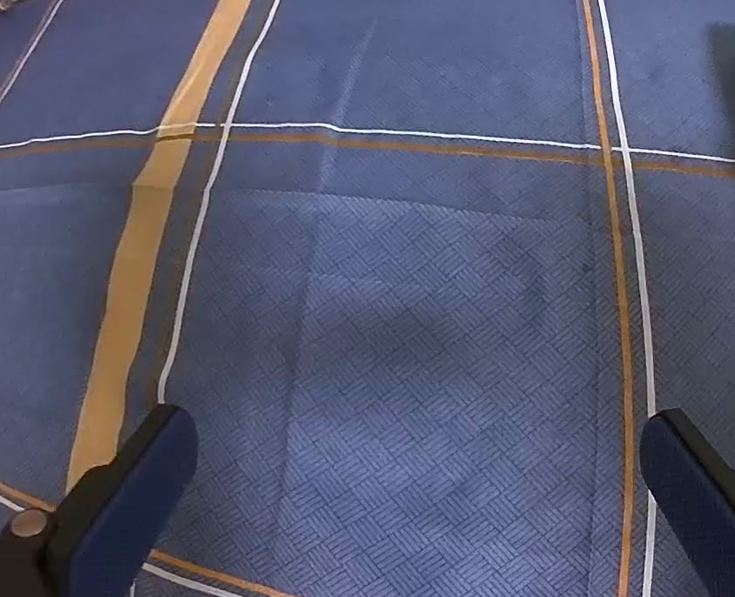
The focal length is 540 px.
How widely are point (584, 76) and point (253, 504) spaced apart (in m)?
0.249

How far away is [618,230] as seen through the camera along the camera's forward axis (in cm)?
20.6

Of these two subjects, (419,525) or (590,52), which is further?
(590,52)

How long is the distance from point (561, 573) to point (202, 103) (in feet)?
0.926

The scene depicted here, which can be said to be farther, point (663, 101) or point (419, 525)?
point (663, 101)

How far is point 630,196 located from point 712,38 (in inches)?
5.18

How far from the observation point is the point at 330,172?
0.790 ft

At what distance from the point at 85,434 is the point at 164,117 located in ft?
0.572

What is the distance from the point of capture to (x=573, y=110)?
0.757ft

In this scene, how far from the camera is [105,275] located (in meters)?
0.244

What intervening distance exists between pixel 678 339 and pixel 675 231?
49 millimetres

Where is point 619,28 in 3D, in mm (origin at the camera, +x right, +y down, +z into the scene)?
(138, -148, 244)

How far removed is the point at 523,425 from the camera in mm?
187

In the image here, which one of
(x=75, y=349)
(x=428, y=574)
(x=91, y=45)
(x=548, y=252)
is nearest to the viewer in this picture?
(x=428, y=574)

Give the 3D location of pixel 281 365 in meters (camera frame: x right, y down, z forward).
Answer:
(-0.034, 0.027, 0.212)

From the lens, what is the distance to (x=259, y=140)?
0.836 ft

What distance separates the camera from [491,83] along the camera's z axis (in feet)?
0.800

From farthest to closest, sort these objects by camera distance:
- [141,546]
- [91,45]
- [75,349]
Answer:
[91,45] > [75,349] > [141,546]

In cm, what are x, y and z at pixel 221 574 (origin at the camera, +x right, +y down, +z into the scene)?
(-5.9, 10.9, 18.5)

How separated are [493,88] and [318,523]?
0.692 feet

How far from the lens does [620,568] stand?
0.524ft

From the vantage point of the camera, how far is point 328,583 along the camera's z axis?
0.584 ft
